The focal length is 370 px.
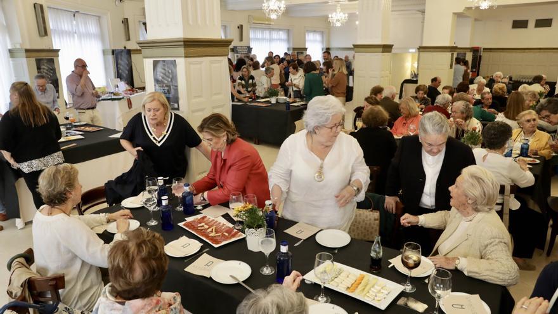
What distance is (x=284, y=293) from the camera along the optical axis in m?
1.14

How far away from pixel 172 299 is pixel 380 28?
8.31m

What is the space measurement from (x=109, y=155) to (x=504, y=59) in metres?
15.2

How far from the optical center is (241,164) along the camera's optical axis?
2.71 meters

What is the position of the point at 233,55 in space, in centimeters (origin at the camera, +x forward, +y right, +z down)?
(1462, -179, -401)

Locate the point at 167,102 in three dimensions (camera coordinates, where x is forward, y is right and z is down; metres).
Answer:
(3.53, -1.07, -0.52)

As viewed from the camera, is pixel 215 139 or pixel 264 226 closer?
pixel 264 226

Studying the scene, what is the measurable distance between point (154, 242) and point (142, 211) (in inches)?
48.0

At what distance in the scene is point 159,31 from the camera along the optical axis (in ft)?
16.0

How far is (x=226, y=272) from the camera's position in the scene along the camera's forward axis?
73.5 inches

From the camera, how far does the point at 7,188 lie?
4086 mm

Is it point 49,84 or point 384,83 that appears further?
point 384,83

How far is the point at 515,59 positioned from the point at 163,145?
15254 mm

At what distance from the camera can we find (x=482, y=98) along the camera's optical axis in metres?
6.54

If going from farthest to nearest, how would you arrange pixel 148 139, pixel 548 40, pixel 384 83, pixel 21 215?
1. pixel 548 40
2. pixel 384 83
3. pixel 21 215
4. pixel 148 139

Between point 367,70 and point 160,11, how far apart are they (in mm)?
5441

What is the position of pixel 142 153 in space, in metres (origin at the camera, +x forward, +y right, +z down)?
(3.36, -1.23, -0.03)

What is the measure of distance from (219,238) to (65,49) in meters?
9.28

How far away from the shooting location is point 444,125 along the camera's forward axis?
2539 mm

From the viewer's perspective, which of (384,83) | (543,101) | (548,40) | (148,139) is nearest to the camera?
(148,139)

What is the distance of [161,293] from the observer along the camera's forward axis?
1603 millimetres

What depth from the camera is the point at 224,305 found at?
1.76 metres

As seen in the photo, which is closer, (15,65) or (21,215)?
(21,215)
